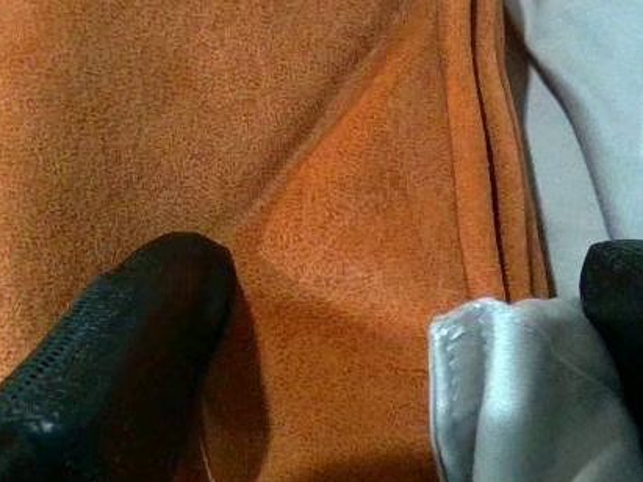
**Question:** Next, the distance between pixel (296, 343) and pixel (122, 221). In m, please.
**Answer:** Around 0.035 m

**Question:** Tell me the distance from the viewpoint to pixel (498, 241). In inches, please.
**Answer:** Around 4.2 in

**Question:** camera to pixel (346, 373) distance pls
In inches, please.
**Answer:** Around 4.0 in

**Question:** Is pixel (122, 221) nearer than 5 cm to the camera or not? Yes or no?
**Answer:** No

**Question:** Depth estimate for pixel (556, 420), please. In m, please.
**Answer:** Around 0.081 m

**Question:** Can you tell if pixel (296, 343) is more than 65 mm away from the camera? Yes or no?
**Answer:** Yes

